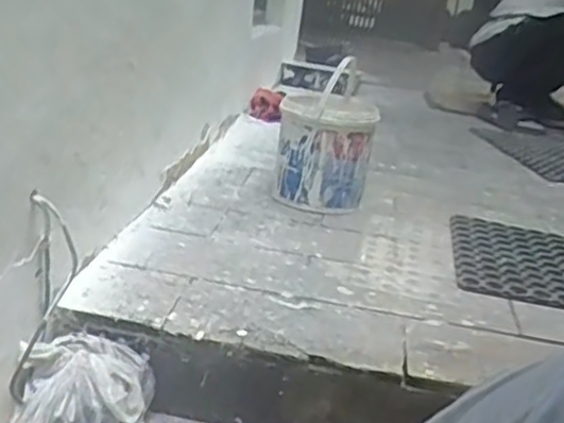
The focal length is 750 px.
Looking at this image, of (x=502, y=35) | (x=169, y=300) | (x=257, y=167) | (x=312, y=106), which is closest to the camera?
(x=169, y=300)

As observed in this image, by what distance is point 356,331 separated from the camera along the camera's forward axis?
0.986 metres

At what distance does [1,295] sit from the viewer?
80.3 centimetres

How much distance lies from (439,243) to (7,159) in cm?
79.9

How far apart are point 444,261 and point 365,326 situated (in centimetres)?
29.5

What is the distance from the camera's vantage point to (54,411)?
83.5 cm

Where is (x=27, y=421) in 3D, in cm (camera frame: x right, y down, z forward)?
(-28.2, 23.2, 82.2)

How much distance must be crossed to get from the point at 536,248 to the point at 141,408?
0.860 m

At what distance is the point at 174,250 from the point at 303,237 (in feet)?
0.781

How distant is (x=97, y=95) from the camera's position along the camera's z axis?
98.5cm

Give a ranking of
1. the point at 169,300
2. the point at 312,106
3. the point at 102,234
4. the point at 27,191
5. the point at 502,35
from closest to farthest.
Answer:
1. the point at 27,191
2. the point at 169,300
3. the point at 102,234
4. the point at 312,106
5. the point at 502,35

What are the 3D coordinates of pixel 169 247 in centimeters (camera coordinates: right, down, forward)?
(-17.7, 5.6, 118.2)

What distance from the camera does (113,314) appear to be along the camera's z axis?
954 millimetres

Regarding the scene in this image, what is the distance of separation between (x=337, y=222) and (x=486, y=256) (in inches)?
10.87

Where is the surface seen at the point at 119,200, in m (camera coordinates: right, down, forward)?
(-0.254, -0.017, 1.174)

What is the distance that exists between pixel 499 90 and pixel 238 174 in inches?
57.05

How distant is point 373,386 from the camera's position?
921 mm

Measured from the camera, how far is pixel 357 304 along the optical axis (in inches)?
42.16

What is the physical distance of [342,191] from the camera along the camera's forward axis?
1.441 m

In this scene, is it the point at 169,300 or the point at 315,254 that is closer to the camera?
the point at 169,300

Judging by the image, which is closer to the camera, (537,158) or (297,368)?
(297,368)

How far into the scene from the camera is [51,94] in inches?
32.86
